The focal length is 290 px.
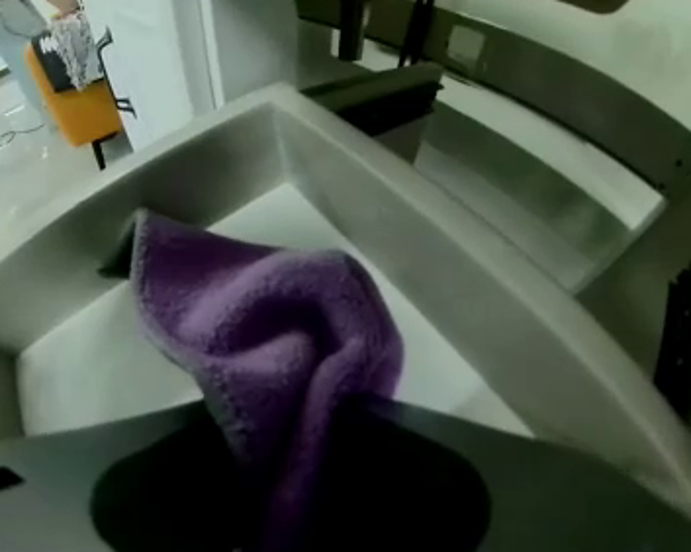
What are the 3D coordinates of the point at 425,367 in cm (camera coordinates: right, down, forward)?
(3.5, 4.0, 12.8)

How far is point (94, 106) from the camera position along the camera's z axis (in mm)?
645

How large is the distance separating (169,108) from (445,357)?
0.730 ft

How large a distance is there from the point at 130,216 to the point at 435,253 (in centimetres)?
13.1

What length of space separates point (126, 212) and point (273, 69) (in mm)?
104

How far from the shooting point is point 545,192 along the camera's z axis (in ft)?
1.374

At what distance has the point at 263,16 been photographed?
0.104 m

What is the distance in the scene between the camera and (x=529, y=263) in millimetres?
84

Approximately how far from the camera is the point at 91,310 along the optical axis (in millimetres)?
125

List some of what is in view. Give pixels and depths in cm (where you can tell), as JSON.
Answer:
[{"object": "drawer", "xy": [494, 302], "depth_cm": 9.1}, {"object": "purple cloth", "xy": [269, 323]}]

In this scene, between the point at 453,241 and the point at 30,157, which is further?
the point at 30,157

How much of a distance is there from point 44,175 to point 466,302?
1582mm

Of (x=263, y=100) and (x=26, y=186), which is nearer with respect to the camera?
(x=263, y=100)

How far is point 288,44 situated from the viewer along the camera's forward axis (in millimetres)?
125

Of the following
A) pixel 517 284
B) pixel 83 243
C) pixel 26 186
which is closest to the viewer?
pixel 517 284

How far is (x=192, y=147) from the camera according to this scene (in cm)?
11.1

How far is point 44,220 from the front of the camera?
0.278 feet

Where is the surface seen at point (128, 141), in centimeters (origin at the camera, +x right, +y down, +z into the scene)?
(-89.3, -54.7, 94.6)
